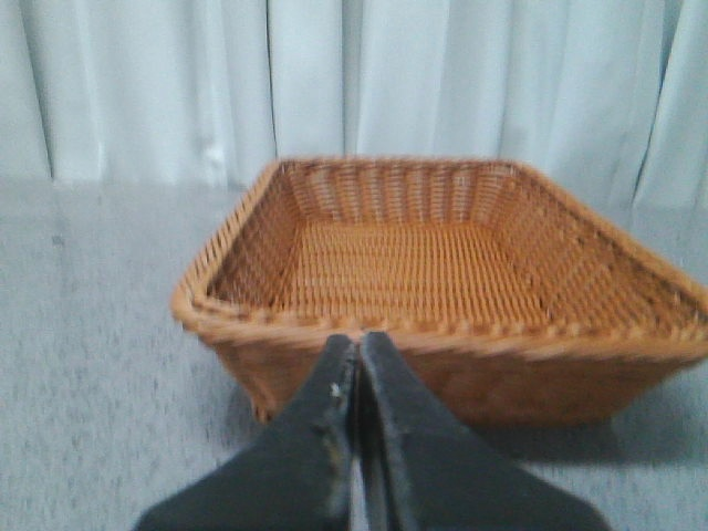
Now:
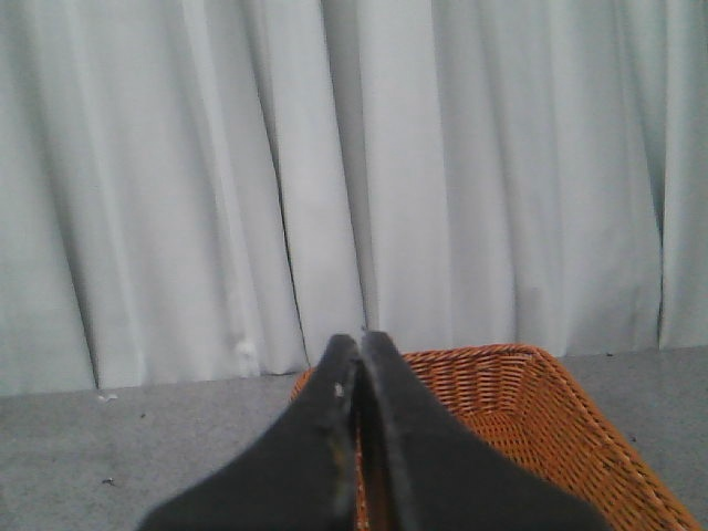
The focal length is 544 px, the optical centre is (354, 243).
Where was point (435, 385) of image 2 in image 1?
[409, 195]
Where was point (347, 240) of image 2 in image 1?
[335, 44]
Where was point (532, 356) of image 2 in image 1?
[514, 170]
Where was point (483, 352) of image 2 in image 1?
[465, 164]
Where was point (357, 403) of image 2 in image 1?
on the gripper
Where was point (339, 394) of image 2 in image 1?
on the gripper
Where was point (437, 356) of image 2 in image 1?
[415, 163]
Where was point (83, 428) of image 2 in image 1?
[35, 206]
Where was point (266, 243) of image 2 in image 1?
[245, 35]
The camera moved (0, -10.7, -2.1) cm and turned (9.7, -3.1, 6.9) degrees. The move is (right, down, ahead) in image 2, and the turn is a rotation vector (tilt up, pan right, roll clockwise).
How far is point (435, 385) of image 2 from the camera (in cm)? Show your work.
Same point in image 1: (409, 195)
Lens distortion: small
Corrected for the turn = (409, 195) rotated by (-9.7, 3.1, -6.9) degrees = (438, 279)
Disparity in y = 279 - 385 = -106 px
Pixels from centre = 279 - 243 = 36 px
Depth = (focal length * move down - pixels from centre * move ahead) / disparity = (544 * (-10.7) - 36 * (-2.1)) / (-106) = (-5820.8 - (-75.6)) / (-106) = -5745.2 / (-106) = 54.2 cm
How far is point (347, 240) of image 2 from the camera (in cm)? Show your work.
Same point in image 1: (335, 44)
Lens distortion: small
Corrected for the turn = (335, 44) rotated by (-9.7, 3.1, -6.9) degrees = (347, 145)
Disparity in y = 145 - 240 = -95 px
Pixels from centre = 145 - 243 = -98 px
Depth = (focal length * move down - pixels from centre * move ahead) / disparity = (544 * (-10.7) - (-98) * (-2.1)) / (-95) = (-5820.8 - 205.8) / (-95) = -6026.6 / (-95) = 63.4 cm
